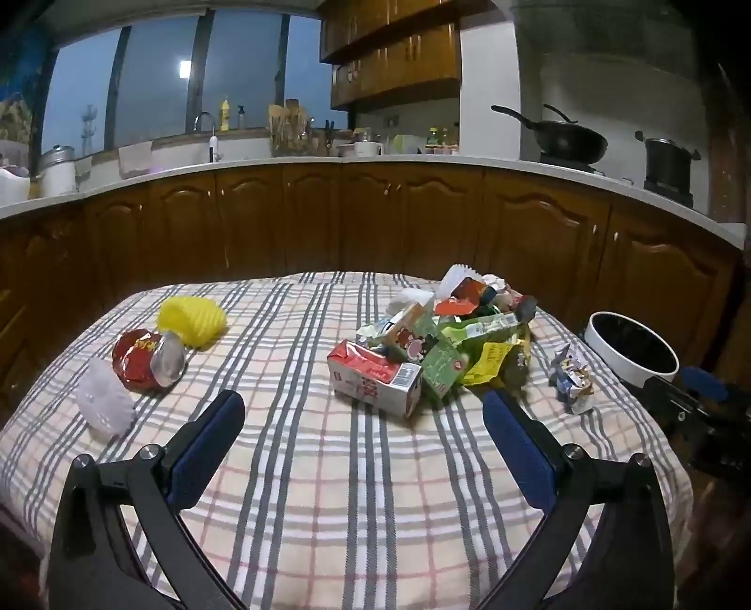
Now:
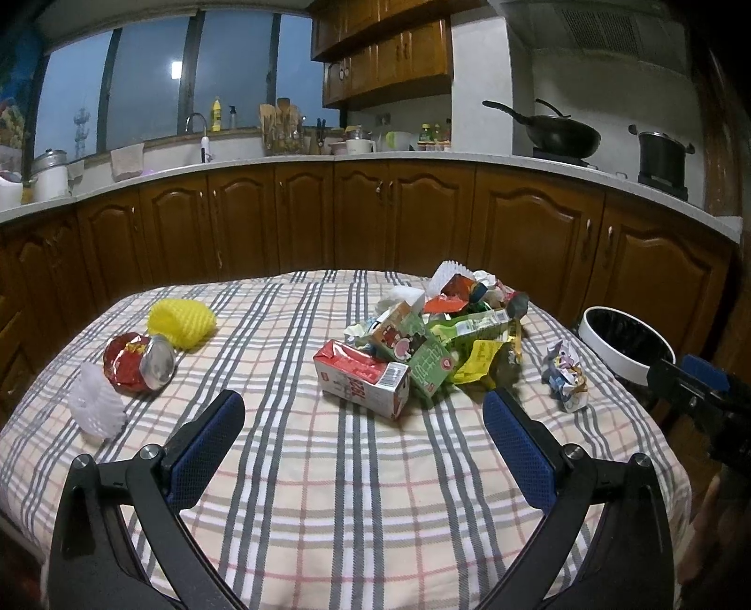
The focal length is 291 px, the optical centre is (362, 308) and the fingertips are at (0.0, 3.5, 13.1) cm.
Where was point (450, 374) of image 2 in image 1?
[460, 375]
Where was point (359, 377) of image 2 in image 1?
[372, 376]
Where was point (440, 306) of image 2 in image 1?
[450, 309]
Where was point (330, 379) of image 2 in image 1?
[342, 379]
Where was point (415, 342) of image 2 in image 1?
[428, 344]
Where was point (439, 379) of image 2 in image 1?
[450, 380]
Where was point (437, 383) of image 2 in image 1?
[448, 384]
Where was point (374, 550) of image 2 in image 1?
[387, 548]
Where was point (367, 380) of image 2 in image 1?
[381, 380]
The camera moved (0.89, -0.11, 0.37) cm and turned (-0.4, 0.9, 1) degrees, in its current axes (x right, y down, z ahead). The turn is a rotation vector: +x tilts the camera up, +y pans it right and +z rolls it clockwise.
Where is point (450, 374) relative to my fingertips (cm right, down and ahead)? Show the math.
In image 1: (460, 375)
Lens distortion: small
Without the rotation = (460, 375) rotated by (0.4, -0.9, -1) degrees = (456, 371)
Disparity in x = 456 − 450 = 6 px, too small to triangulate
Depth by eye ≈ 29.1 cm
Right of the camera ≈ 9.3 cm
Down from the camera ≈ 7.0 cm
From the fingertips = (right, down, depth) − fingertips = (9.3, 7.0, 29.1) − (0.0, 3.5, 13.1) = (9.3, 3.5, 16.0) cm
Between the fingers? no
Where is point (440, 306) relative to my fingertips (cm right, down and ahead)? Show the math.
In image 1: (450, 309)
Lens distortion: small
Without the rotation = (450, 309) rotated by (0.4, -0.9, -1) degrees = (445, 305)
Disparity in x = 445 − 440 = 5 px, too small to triangulate
Depth by eye ≈ 35.4 cm
Right of the camera ≈ 9.8 cm
Down from the camera ≈ -0.2 cm
From the fingertips = (right, down, depth) − fingertips = (9.8, -0.2, 35.4) − (0.0, 3.5, 13.1) = (9.8, -3.7, 22.3) cm
Between the fingers? no
